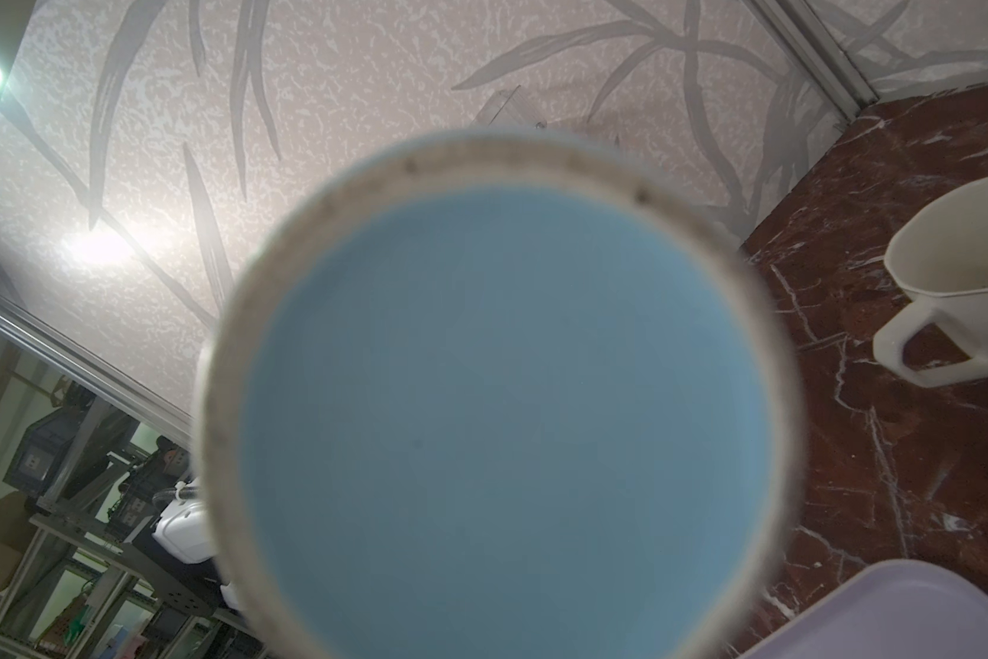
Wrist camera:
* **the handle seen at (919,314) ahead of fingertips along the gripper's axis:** 15 centimetres
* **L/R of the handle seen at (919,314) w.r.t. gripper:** right
